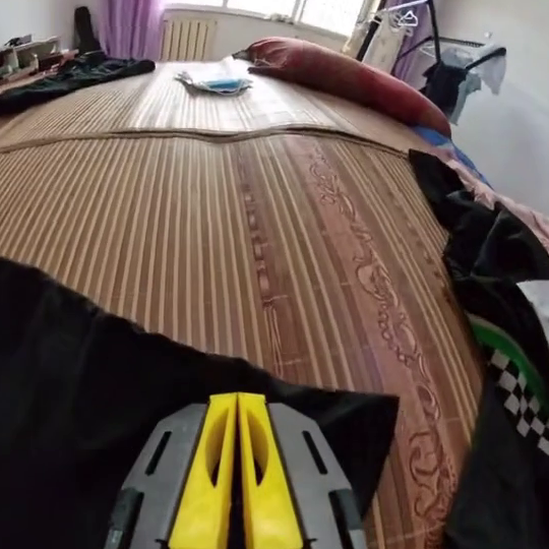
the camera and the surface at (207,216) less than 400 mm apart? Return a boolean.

True

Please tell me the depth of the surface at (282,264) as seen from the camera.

Around 268 mm

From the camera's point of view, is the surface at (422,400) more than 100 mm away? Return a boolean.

True

